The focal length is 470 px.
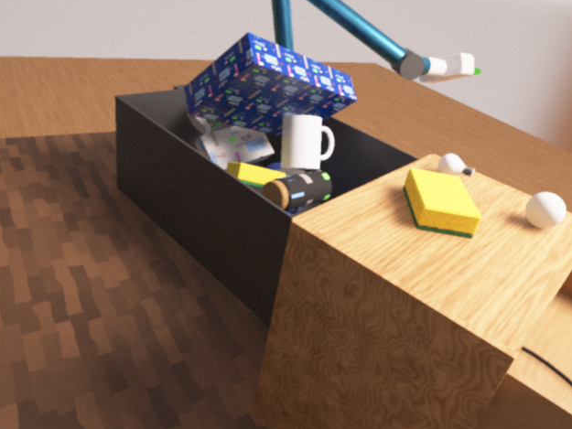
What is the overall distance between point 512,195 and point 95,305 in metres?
0.656

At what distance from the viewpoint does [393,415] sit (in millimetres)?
478

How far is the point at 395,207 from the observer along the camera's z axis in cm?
55.8

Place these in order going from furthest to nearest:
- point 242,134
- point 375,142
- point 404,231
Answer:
1. point 242,134
2. point 375,142
3. point 404,231

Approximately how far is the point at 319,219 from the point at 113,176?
785 millimetres

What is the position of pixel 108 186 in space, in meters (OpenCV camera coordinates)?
(-0.411, -0.066, 1.098)

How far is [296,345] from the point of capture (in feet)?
1.796

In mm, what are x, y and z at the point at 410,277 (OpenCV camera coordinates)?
(116, 59, 443)

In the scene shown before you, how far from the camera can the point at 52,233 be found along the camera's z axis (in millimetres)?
916

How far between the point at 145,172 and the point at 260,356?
462mm

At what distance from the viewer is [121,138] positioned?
1.017 metres

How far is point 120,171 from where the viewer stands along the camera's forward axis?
106.3 cm

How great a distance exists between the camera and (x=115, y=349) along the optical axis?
2.321 feet

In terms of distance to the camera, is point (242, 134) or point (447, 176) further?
point (242, 134)

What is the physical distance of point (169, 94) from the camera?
107.2 centimetres

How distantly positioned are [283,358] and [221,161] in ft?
1.999

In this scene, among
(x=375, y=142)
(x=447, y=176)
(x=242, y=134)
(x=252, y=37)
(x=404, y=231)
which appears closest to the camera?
(x=404, y=231)

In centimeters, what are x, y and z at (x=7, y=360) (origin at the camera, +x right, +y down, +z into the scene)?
(-38.8, 20.4, 66.1)

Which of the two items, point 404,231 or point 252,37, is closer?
point 404,231

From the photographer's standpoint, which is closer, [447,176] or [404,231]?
[404,231]

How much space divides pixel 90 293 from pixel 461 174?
618mm

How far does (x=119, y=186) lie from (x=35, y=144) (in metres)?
0.307

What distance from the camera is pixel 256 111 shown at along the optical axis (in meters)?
0.953
